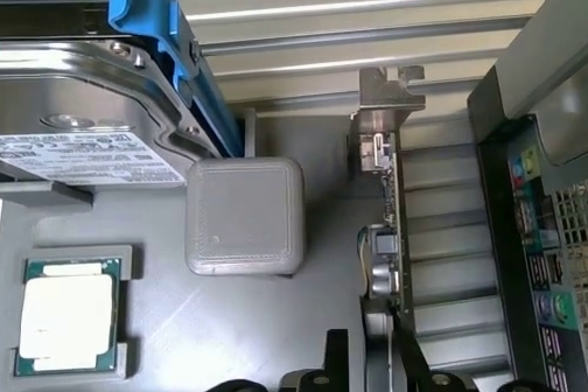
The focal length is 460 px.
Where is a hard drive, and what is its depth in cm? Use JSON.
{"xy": [70, 110], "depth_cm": 13.1}
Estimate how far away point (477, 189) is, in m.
0.260
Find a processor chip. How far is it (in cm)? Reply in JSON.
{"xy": [68, 313], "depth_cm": 21.9}
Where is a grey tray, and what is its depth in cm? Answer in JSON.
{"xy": [200, 344], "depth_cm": 23.0}
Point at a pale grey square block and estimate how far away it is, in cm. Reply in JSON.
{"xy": [245, 215], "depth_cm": 10.7}
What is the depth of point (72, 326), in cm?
21.7
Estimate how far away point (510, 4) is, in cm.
29.1
